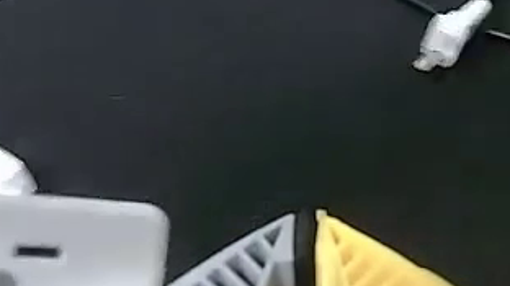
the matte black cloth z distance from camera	14 inches
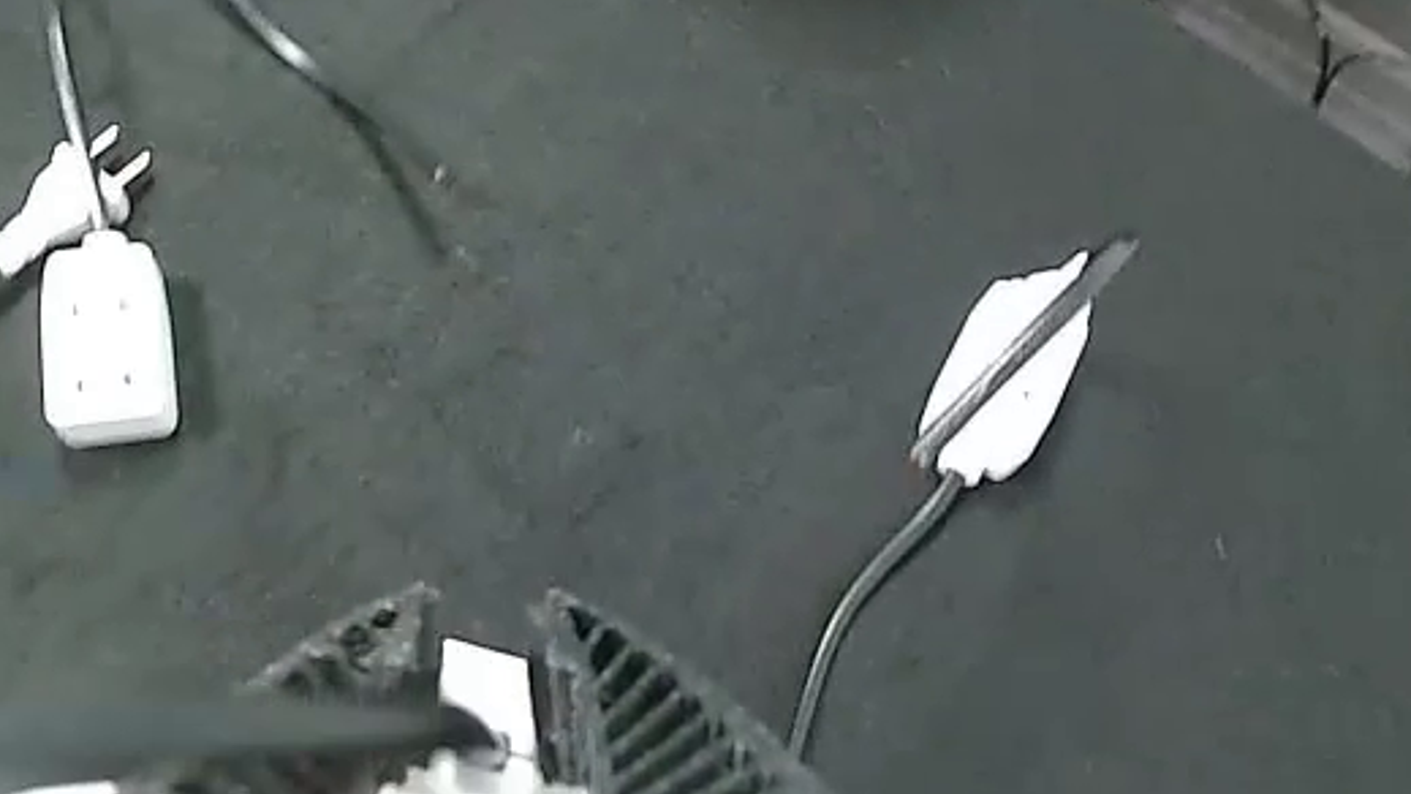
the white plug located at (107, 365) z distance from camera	13 inches
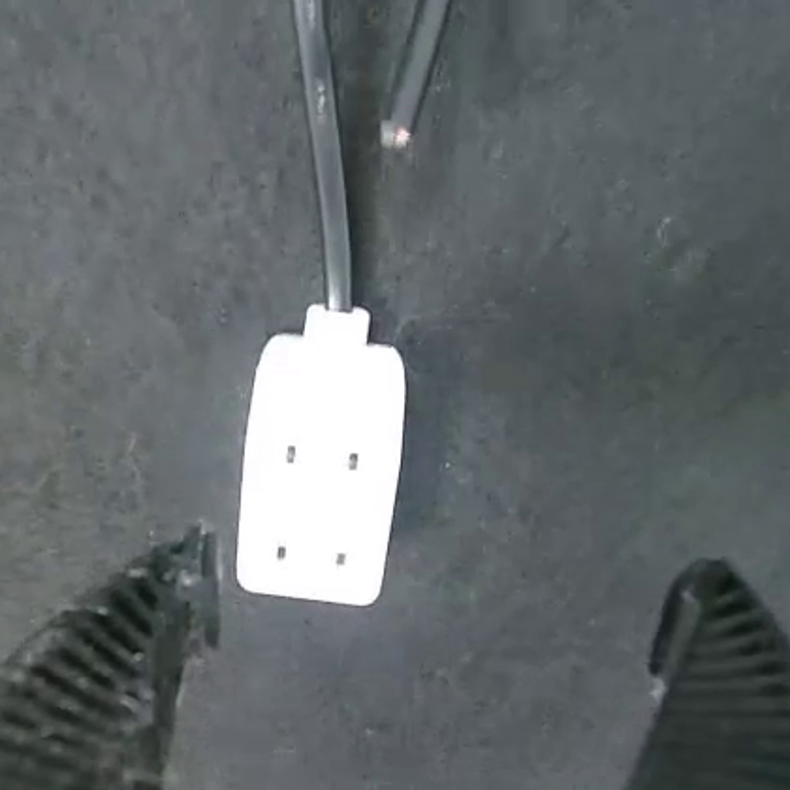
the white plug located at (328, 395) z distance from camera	6 inches
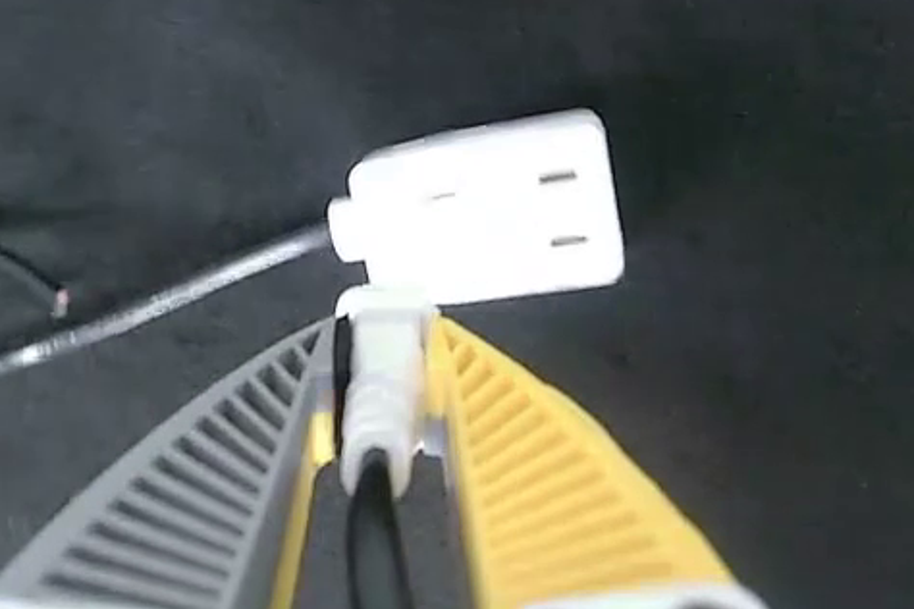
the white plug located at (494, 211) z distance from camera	6 inches
